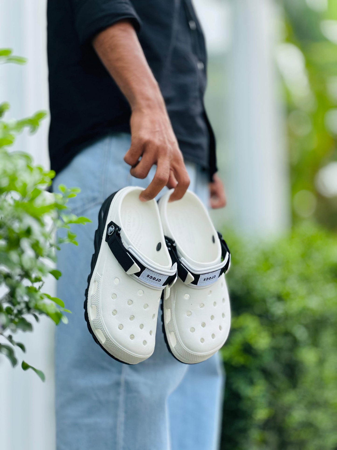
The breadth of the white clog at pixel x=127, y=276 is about 13.2cm.
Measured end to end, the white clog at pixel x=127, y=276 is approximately 27.1cm.
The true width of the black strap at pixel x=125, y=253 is 2.3cm.
